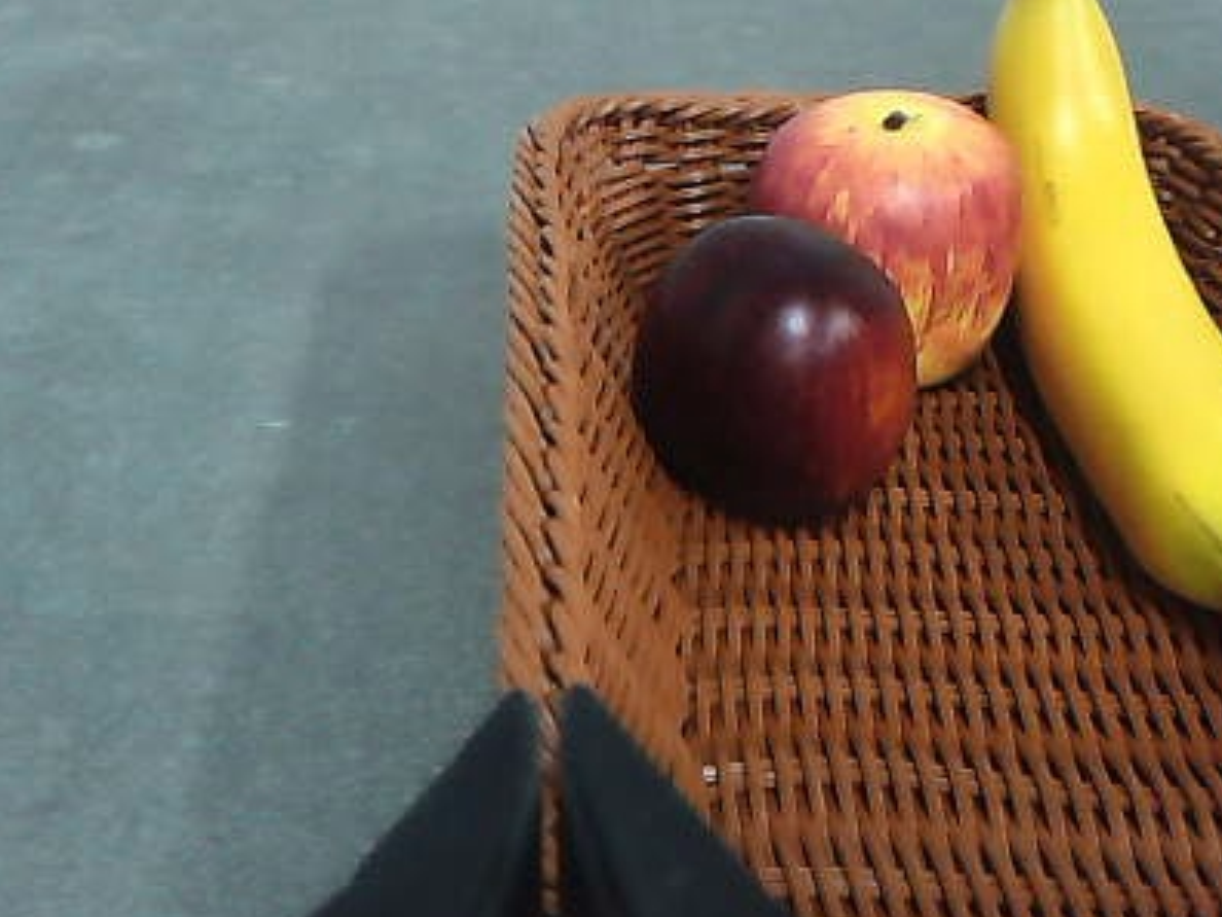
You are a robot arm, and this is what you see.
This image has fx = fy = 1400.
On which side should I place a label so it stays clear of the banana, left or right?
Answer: Left.
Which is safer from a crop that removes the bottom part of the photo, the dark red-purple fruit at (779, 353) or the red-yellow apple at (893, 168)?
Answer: The red-yellow apple.
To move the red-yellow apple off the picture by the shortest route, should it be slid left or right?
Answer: Right.
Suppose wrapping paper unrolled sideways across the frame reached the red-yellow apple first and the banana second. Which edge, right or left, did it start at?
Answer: Left.
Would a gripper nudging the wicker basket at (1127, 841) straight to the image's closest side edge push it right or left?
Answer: Right.
